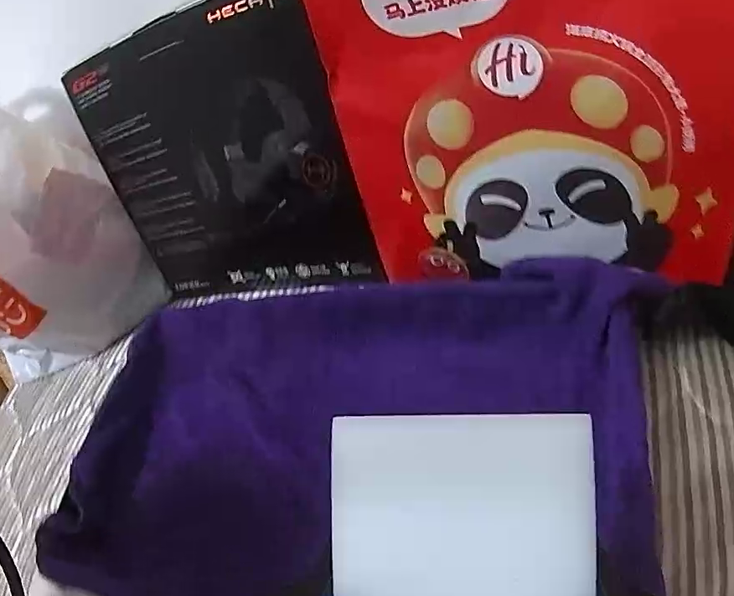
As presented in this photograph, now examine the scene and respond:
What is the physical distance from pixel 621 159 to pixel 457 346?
142 mm

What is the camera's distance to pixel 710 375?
0.244 metres

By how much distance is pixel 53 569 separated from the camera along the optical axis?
0.236 m

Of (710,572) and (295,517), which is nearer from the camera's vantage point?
(710,572)

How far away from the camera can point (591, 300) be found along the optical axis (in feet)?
0.838

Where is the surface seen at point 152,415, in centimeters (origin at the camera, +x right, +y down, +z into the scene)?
(-15.6, 7.5, 34.0)

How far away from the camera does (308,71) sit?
0.928 ft

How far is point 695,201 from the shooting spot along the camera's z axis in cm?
23.8

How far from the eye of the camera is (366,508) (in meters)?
0.093

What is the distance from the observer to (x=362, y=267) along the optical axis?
1.229ft

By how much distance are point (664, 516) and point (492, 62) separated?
0.240 meters

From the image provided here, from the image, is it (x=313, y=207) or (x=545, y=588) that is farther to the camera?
(x=313, y=207)

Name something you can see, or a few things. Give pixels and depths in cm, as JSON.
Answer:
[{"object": "red panda paper bag", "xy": [529, 69], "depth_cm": 23.4}]

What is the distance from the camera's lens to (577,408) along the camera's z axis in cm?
24.4

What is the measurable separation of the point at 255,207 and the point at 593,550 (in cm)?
32.8

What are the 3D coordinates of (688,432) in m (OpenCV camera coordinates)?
(0.166, 0.064, 0.223)

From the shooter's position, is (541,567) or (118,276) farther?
(118,276)

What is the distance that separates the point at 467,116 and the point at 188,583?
289 millimetres
